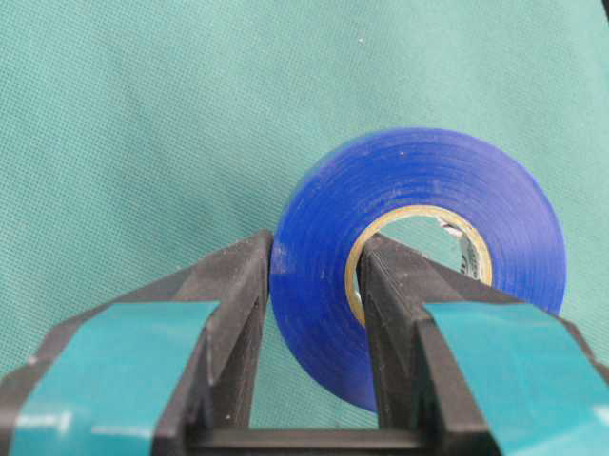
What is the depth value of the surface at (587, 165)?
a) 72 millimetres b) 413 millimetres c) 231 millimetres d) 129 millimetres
c
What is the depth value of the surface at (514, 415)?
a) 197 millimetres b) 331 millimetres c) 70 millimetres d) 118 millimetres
c
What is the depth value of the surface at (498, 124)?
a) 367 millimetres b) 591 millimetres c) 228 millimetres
c
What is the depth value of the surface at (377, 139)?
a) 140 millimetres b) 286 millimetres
a
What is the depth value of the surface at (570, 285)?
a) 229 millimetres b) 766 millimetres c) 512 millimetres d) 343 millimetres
a
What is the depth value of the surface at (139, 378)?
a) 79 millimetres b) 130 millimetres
a
